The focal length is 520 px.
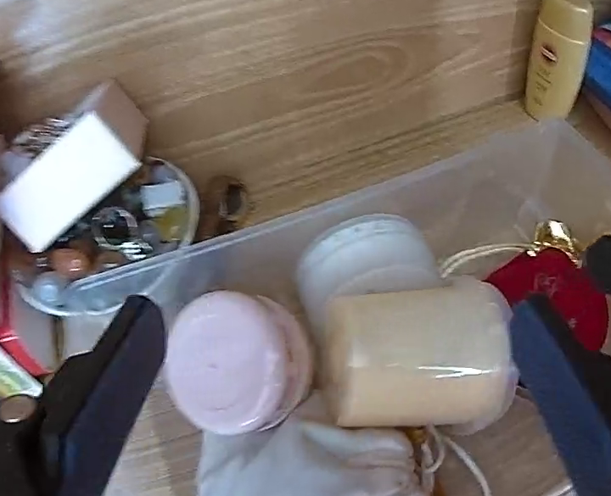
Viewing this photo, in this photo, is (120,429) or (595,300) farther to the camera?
(595,300)

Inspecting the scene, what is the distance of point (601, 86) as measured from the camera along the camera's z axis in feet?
1.02

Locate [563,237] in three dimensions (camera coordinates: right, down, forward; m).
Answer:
(0.133, -0.002, 0.246)

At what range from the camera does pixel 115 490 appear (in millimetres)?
228

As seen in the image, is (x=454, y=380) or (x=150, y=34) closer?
(x=454, y=380)

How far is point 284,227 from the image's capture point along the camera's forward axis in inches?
8.95

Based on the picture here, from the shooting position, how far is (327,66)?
0.31m

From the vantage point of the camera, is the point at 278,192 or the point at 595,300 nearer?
the point at 595,300

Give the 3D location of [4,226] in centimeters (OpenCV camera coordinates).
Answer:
(-14.7, -0.5, 22.6)

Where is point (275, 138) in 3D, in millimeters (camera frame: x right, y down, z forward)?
(-20, -70, 332)

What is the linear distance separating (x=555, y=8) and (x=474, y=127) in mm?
109

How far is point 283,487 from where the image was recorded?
7.19 inches

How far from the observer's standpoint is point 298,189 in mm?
347

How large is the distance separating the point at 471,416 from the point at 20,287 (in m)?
0.22

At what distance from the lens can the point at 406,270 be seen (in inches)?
8.68

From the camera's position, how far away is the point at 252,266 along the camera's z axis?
0.781 ft

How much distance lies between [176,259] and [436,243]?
140 mm

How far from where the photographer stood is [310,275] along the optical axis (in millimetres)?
234

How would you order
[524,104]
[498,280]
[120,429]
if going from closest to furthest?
[120,429], [498,280], [524,104]

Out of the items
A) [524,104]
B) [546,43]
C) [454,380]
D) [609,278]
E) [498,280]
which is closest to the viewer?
[609,278]

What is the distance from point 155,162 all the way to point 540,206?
22.4 cm

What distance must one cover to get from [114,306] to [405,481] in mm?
147
